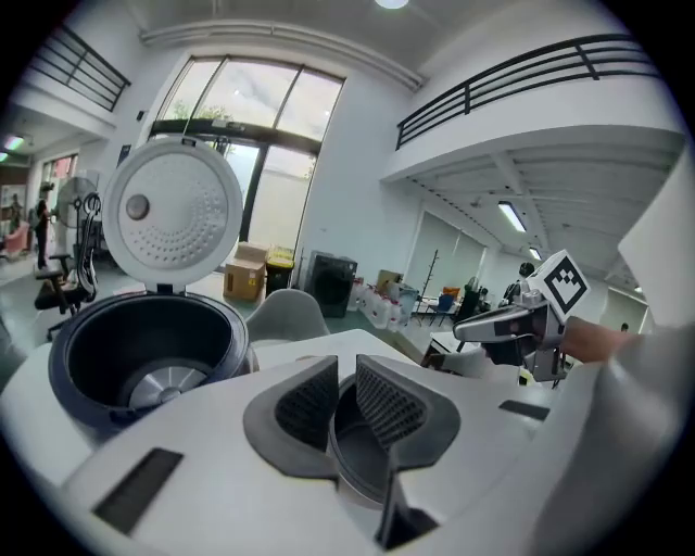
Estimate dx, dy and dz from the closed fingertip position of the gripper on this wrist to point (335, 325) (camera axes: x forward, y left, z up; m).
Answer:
(2.316, 0.189, -0.685)

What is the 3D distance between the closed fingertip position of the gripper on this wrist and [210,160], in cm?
41.7

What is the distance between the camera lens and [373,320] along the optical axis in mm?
2932

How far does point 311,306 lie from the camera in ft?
2.99

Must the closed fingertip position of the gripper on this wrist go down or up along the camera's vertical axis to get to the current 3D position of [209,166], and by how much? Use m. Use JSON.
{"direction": "up", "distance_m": 0.275}

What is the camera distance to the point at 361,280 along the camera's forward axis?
3670 mm

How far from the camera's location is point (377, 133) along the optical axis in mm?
2992

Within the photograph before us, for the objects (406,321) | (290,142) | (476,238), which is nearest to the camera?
(290,142)

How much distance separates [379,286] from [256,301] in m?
2.73

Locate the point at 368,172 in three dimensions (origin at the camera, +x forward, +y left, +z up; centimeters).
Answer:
(320.1, -46.4, 224.4)

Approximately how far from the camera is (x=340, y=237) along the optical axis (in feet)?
11.12

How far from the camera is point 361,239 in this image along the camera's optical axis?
355.2cm

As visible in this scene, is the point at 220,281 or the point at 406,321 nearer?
the point at 220,281

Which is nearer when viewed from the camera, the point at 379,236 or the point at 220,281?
the point at 220,281

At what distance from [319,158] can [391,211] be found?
193.2 centimetres

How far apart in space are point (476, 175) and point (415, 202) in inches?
63.67

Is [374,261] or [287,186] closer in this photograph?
[287,186]

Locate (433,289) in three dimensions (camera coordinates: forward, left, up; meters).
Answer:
(4.838, -2.721, -0.412)

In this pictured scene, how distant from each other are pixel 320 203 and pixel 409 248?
243.7 cm

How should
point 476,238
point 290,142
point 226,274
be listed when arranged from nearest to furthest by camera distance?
point 226,274, point 290,142, point 476,238

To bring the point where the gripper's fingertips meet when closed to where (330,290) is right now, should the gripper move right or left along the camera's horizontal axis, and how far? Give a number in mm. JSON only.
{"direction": "left", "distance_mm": 254}

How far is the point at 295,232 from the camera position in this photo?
11.025 feet

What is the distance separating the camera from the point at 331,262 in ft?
7.71

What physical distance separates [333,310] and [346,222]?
1.85 metres

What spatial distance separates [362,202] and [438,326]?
12.677 ft

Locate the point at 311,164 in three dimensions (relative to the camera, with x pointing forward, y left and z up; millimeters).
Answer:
(3069, 758, 2366)

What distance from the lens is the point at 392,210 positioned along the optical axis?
361.6 cm
